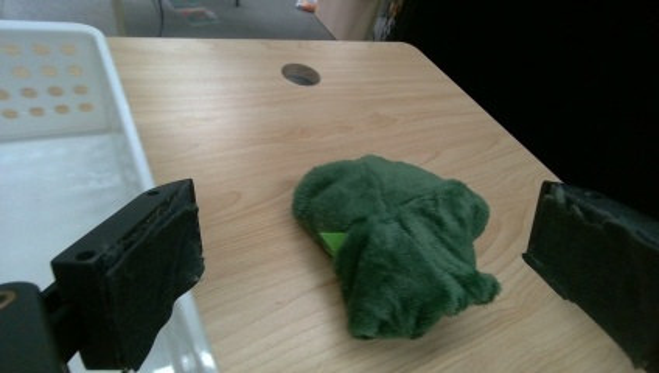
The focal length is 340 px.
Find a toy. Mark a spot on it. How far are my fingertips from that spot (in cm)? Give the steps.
Where the fingertips would meet: pixel (360, 205), depth ≈ 11.2 cm
Toy: pixel (397, 240), depth ≈ 21.7 cm
Forward = object depth − fingertip depth = 21.7 − 11.2 = 10.5 cm
Right of the fingertips ≈ 3.4 cm
Down from the fingertips ≈ 2.8 cm
Distance = √(forward² + right² + down²) = √(10.5² + 3.4² + 2.8²) = 11.4 cm
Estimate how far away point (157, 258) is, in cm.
7.0
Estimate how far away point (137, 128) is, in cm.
29.3
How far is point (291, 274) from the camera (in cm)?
24.1
